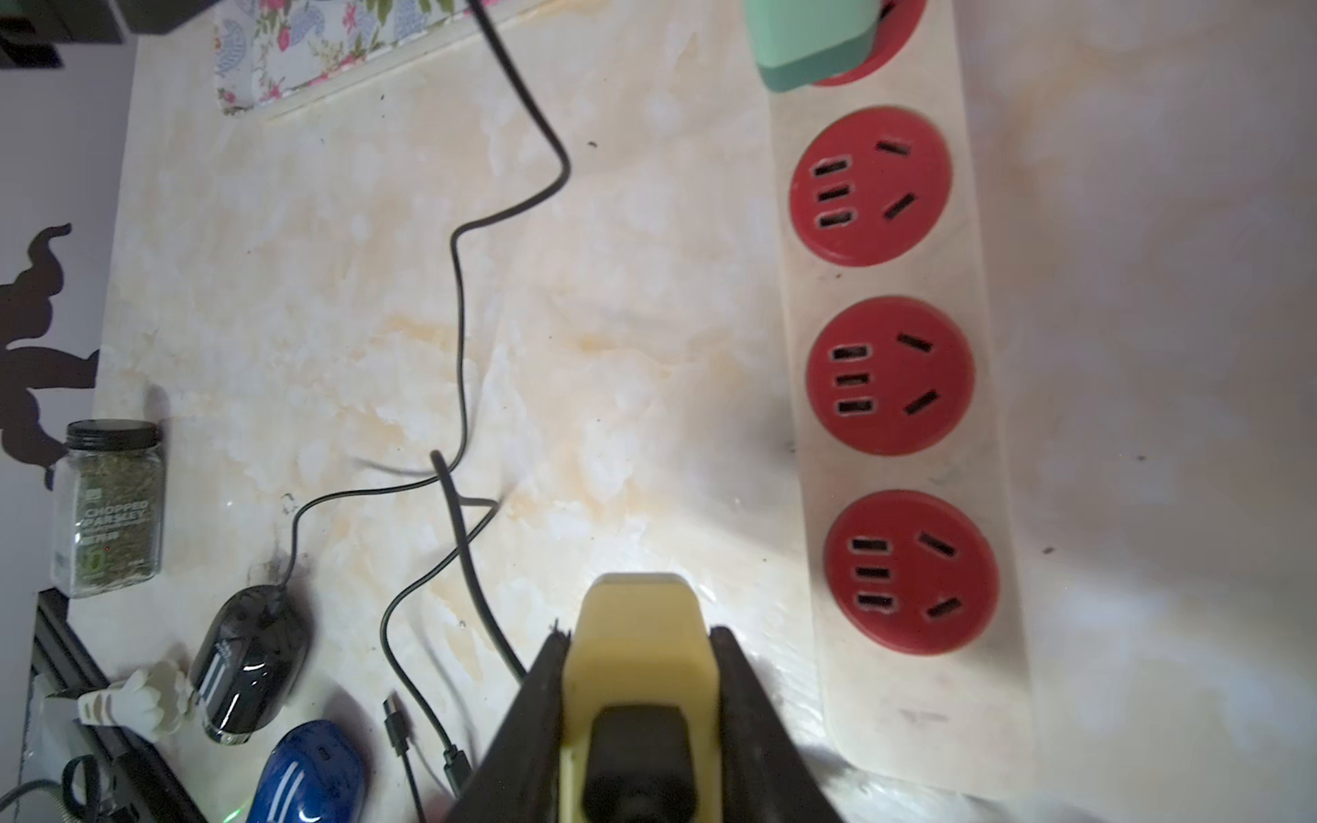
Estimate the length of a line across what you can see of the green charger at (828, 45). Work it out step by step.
Physical size ≈ 2.8 cm
Endpoints: (752, 45), (872, 45)
Size in pixels = 872 - 752 = 120 px
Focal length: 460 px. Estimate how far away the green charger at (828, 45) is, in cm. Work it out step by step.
Depth = focal length * physical size / size in pixels = 460 * 2.8 / 120 = 10.7 cm
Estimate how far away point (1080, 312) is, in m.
0.124
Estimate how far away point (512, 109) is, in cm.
20.5
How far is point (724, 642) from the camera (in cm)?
9.1
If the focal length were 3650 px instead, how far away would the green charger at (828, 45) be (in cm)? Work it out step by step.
Depth = focal length * physical size / size in pixels = 3650 * 2.8 / 120 = 85.2 cm
